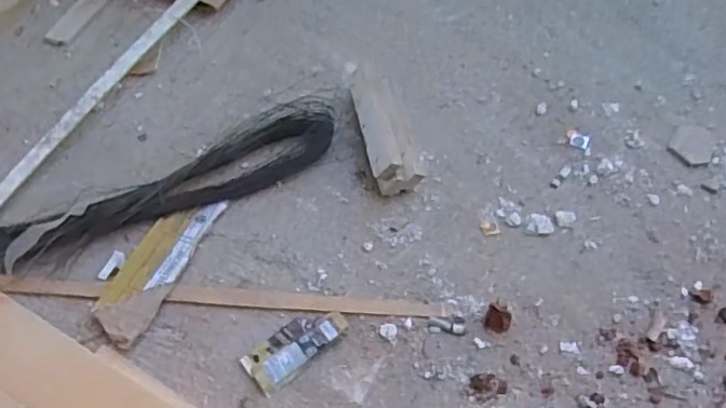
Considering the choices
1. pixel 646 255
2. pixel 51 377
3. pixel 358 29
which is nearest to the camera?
pixel 51 377

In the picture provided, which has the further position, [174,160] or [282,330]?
[174,160]

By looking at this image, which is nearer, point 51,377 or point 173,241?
point 51,377

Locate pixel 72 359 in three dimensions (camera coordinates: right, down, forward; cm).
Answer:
(-31.1, 16.7, 68.2)

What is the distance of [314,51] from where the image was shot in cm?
92.9

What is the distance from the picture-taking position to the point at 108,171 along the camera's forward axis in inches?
32.62

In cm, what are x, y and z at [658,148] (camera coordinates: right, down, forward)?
(37.9, -7.1, 81.8)

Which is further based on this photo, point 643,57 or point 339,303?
point 643,57

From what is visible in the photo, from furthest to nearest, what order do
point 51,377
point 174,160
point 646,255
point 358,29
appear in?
point 358,29 → point 174,160 → point 646,255 → point 51,377

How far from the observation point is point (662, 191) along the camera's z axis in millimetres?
784

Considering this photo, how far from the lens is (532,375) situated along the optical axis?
2.240 ft

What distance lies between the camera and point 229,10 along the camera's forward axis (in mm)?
967

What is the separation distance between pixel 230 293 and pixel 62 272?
20.3cm

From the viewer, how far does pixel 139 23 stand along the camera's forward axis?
954 mm

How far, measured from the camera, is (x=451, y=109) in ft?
2.838

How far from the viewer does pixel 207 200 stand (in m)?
0.802

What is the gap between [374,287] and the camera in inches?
28.98

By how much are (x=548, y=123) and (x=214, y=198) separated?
0.448 m

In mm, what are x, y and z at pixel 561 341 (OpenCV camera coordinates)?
(217, 151, 698)

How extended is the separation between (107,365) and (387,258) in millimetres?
331

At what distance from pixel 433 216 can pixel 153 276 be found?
0.339 metres

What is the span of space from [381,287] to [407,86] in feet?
0.995

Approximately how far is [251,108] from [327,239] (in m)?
0.219
